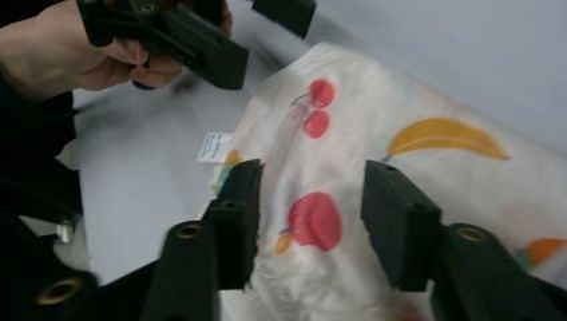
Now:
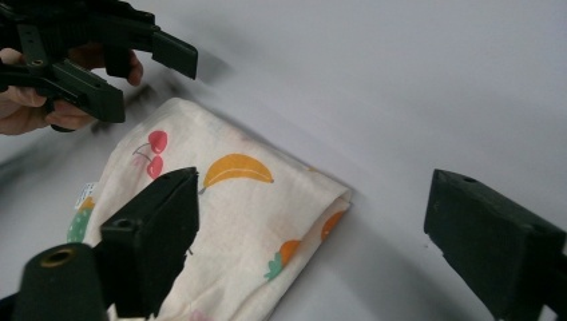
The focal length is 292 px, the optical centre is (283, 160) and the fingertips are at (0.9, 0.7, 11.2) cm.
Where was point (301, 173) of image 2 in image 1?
[555, 154]
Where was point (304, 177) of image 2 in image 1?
[560, 159]
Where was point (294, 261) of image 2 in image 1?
[549, 264]
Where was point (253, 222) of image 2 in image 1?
[474, 207]
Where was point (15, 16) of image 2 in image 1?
out of view
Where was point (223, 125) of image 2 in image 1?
[413, 80]
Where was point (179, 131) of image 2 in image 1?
[348, 83]
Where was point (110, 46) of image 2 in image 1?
out of view
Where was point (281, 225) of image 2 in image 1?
[528, 216]
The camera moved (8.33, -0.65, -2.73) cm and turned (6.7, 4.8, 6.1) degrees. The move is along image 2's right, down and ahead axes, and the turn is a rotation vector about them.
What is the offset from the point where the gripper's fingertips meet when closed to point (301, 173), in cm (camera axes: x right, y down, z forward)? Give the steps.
Same point in image 1: (555, 154)
Lens distortion: small
With the camera's turn undone = (555, 154) rotated by (-6.7, -4.8, -6.1) degrees = (512, 162)
Shift in x = 512 − 301 = 211 px
Pixels from centre = 512 − 283 = 229 px
Depth = (focal length × move right − pixels from centre × move ahead) ÷ shift = (292 × 8.33 − 229 × (-2.73)) ÷ 211 = (2432.36 − (-625.17)) ÷ 211 = 3057.53 ÷ 211 = 14.5 cm
Right of the camera = (x − centre x) × depth ÷ focal length = (301 − 283) × 14.5 ÷ 292 = 0.9 cm
Down from the camera = (y − centre y) × depth ÷ focal length = (173 − 160) × 14.5 ÷ 292 = 0.6 cm
Offset = (right, down, depth) − fingertips = (0.9, 0.6, 14.5) − (0.9, 0.7, 11.2) = (0.0, -0.1, 3.3) cm
Between the fingers? no
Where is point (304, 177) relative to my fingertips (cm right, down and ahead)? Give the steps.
Same point in image 1: (560, 159)
Lens distortion: small
With the camera's turn undone = (560, 159) rotated by (-6.7, -4.8, -6.1) degrees = (517, 166)
Shift in x = 517 − 304 = 213 px
Pixels from centre = 517 − 283 = 234 px
Depth = (focal length × move right − pixels from centre × move ahead) ÷ shift = (292 × 8.33 − 234 × (-2.73)) ÷ 213 = (2432.36 − (-638.82)) ÷ 213 = 3071.18 ÷ 213 = 14.4 cm
Right of the camera = (x − centre x) × depth ÷ focal length = (304 − 283) × 14.4 ÷ 292 = 1.0 cm
Down from the camera = (y − centre y) × depth ÷ focal length = (177 − 160) × 14.4 ÷ 292 = 0.8 cm
Offset = (right, down, depth) − fingertips = (1.0, 0.8, 14.4) − (0.9, 0.7, 11.2) = (0.1, 0.1, 3.2) cm
Between the fingers? no
